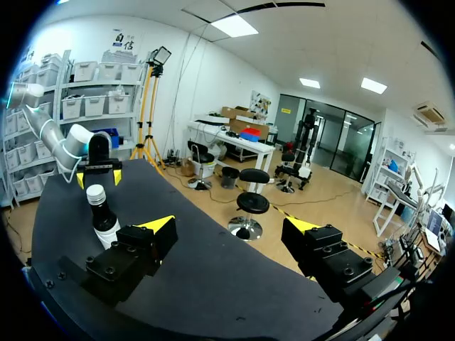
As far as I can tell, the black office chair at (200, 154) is 1819 millimetres from the camera.
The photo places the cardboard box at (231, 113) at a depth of 3069 millimetres.
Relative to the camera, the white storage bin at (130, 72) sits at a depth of 1207 millimetres.
